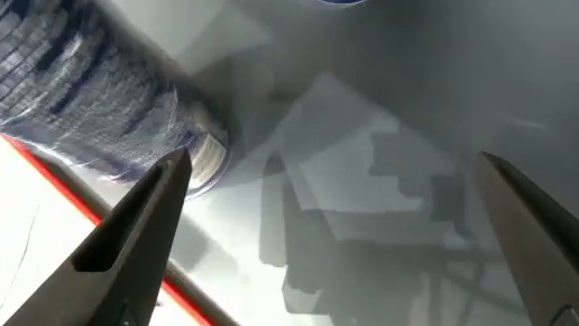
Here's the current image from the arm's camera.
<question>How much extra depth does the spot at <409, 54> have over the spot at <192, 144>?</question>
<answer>Approx. 2.4 inches</answer>
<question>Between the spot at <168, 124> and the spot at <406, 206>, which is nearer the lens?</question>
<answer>The spot at <168, 124></answer>
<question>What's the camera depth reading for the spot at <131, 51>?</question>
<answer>Approx. 4.8 inches</answer>
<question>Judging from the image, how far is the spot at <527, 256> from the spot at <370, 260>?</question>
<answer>Approx. 4.5 inches</answer>
